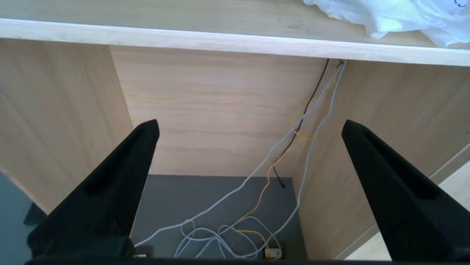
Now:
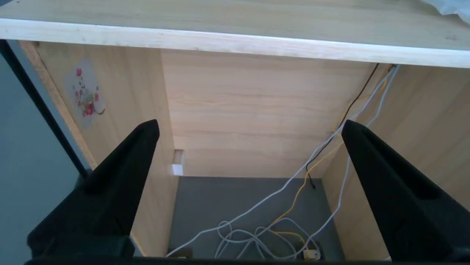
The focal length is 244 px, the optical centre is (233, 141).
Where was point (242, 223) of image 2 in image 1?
[205, 220]
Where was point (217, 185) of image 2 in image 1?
[185, 182]
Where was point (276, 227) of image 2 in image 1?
[240, 225]
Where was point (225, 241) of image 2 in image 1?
[186, 238]
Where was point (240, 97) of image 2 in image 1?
[195, 94]
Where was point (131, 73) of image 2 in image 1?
[54, 66]
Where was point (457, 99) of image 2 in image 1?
[388, 94]
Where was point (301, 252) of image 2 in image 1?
[262, 250]
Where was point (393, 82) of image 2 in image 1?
[343, 79]
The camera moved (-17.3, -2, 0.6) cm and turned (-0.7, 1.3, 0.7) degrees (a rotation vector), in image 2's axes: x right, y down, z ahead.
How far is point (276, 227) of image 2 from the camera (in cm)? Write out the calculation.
Match in image 1: (240, 225)
Lens distortion: small
Corrected for the turn = (240, 225) rotated by (0.7, -1.3, -0.7) degrees = (235, 222)
Shift in x = 235 − 276 = -41 px
Pixels from centre = 235 − 233 = 2 px
Depth = (focal length × move right − pixels from centre × move ahead) ÷ shift = (244 × (-17.3) − 2 × 0.6) ÷ (-41) = (-4221.2 − 1.2) ÷ (-41) = -4222.4 ÷ (-41) = 103.0 cm
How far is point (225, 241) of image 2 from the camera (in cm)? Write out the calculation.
Match in image 1: (186, 238)
Lens distortion: small
Corrected for the turn = (186, 238) rotated by (0.7, -1.3, -0.7) degrees = (182, 236)
Shift in x = 182 − 225 = -43 px
Pixels from centre = 182 − 233 = -51 px
Depth = (focal length × move right − pixels from centre × move ahead) ÷ shift = (244 × (-17.3) − (-51) × 0.6) ÷ (-43) = (-4221.2 − (-30.6)) ÷ (-43) = -4190.6 ÷ (-43) = 97.5 cm
